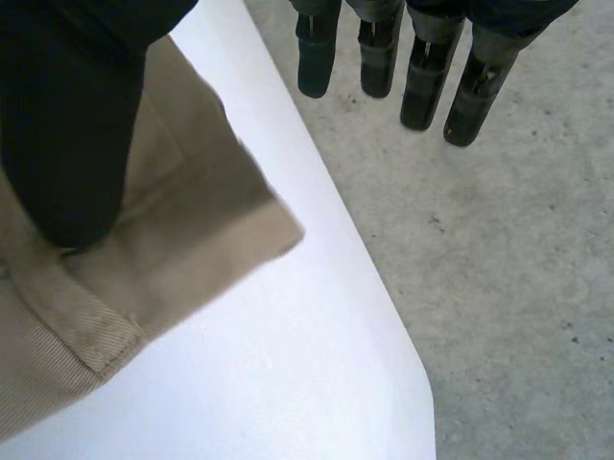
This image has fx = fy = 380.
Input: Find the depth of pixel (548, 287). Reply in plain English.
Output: The distance from the camera to pixel (548, 287) is 51.0 centimeters.
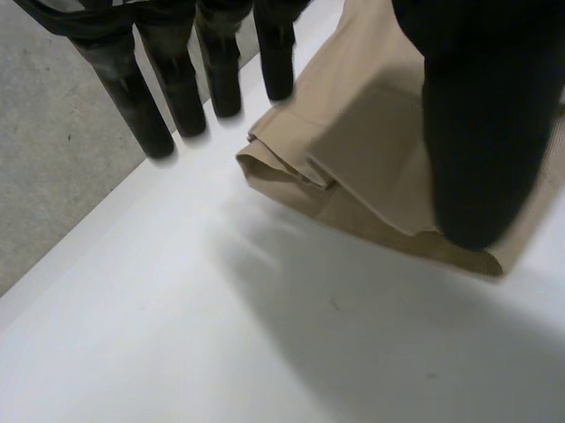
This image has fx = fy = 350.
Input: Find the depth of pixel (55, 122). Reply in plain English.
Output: The distance from the camera to pixel (55, 122) is 51.1 centimeters.
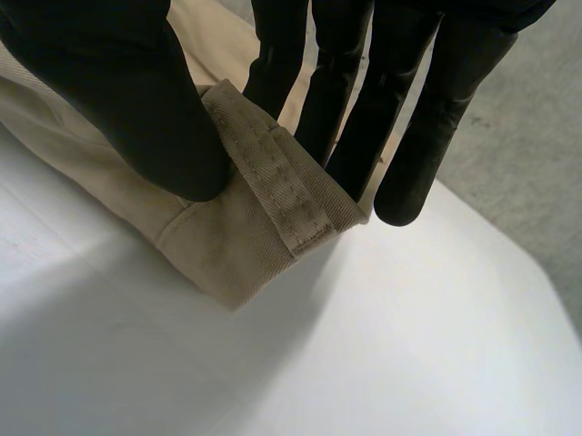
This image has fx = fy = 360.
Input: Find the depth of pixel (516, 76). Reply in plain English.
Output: The distance from the camera to pixel (516, 76) is 50.8 centimeters.
